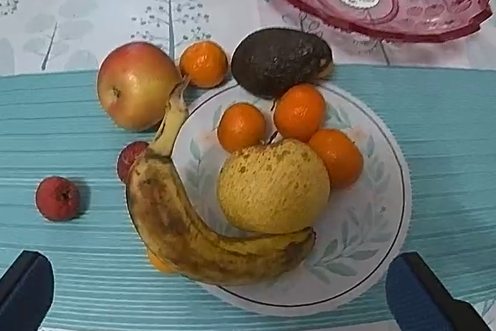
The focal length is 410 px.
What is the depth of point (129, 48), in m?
0.302
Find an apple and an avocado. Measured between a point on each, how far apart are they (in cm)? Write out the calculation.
Apple: at (137, 94), depth: about 29.5 cm
Avocado: at (281, 60), depth: about 30.6 cm
Gap across the image: about 11.0 cm
Depth gap = 30.6 - 29.5 = 1.1 cm
Total distance = sqrt(gap across the image^2 + depth gap^2) = sqrt(11.0^2 + 1.1^2) = 11.1 cm
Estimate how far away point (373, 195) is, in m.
0.305
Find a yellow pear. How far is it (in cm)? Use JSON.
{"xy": [275, 186], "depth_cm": 24.1}
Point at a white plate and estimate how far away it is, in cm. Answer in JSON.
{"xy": [379, 217], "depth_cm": 29.5}
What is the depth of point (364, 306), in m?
0.262
